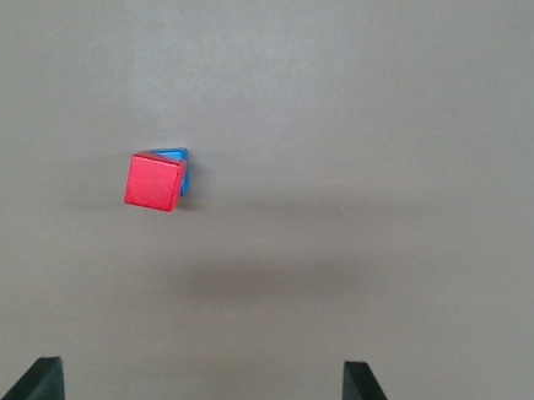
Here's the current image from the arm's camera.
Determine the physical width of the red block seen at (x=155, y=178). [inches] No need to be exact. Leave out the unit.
2
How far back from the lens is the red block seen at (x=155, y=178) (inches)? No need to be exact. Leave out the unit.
18
